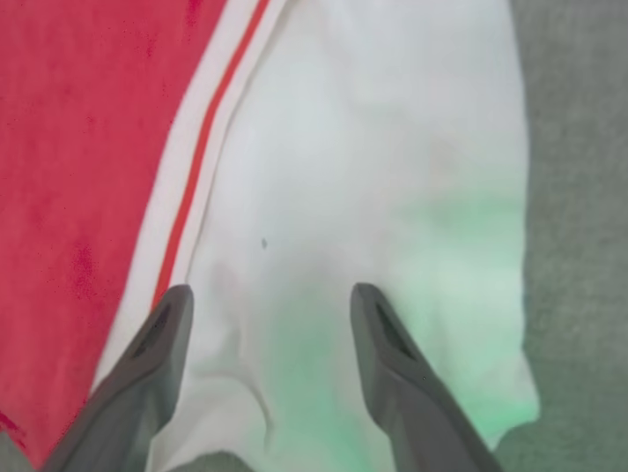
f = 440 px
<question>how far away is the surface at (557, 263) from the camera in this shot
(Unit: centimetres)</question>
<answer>Roughly 12.2 centimeters.</answer>
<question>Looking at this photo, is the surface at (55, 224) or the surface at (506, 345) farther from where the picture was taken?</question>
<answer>That's the surface at (55, 224).</answer>
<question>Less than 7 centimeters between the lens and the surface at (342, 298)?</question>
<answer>No</answer>
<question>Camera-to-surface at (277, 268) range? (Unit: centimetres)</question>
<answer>Depth: 12.5 centimeters.</answer>
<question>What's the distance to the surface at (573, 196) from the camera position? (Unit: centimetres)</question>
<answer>Estimated at 12.2 centimeters.</answer>
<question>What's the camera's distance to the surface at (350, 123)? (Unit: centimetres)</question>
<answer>The surface at (350, 123) sits about 12.6 centimeters away.</answer>
